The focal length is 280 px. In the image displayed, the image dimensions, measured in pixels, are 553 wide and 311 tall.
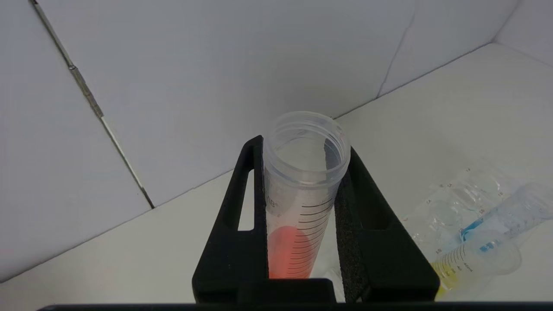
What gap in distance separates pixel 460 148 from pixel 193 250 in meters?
0.406

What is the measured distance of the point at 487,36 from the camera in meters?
0.592

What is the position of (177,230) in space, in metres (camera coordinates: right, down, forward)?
(-0.111, 0.090, 0.322)

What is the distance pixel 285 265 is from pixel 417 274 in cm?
8.1

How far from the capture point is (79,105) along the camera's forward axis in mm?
203

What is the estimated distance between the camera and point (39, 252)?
27.7 centimetres

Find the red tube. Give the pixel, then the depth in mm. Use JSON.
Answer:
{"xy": [298, 216], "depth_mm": 109}

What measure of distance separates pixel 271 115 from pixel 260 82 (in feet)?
0.186

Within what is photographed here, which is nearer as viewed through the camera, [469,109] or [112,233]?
[112,233]

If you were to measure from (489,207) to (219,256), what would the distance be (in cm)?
41.6

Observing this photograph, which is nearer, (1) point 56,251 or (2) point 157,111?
(2) point 157,111

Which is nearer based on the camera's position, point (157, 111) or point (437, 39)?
point (157, 111)

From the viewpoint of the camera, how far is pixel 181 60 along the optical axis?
0.226m

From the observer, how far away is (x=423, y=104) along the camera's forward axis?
18.86 inches

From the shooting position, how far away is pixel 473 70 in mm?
552

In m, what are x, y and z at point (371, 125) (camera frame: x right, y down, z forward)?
(0.155, -0.044, 0.441)

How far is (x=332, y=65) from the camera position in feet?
1.152

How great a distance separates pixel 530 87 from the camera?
0.524m
